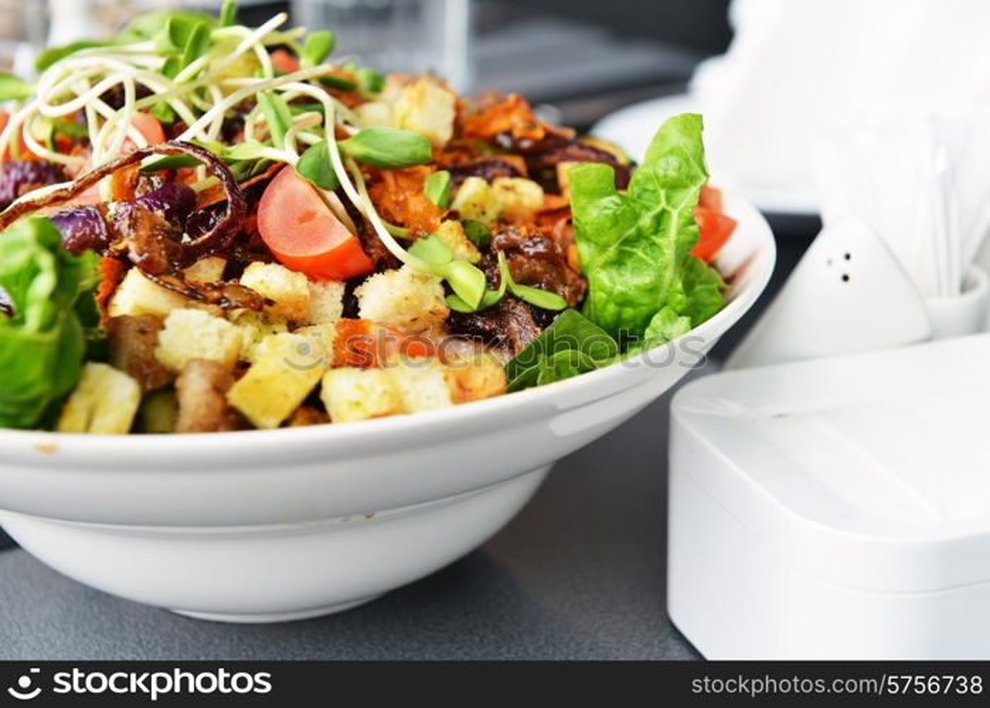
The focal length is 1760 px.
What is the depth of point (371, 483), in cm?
49.8
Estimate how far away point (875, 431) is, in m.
0.578
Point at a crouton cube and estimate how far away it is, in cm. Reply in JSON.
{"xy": [278, 380], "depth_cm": 50.4}
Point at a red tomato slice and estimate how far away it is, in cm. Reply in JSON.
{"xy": [308, 231], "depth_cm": 55.5}
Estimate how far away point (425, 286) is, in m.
0.552
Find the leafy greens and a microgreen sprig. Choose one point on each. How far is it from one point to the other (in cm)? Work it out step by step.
Leafy greens: pixel (645, 241), depth ≈ 58.7 cm
Microgreen sprig: pixel (511, 288), depth ≈ 56.5 cm
Offset in the image plane ≈ 4.7 cm
Depth offset = 58.7 - 56.5 = 2.2 cm
Distance = √(offset in the image plane² + depth offset²) = √(4.7² + 2.2²) = 5.2 cm
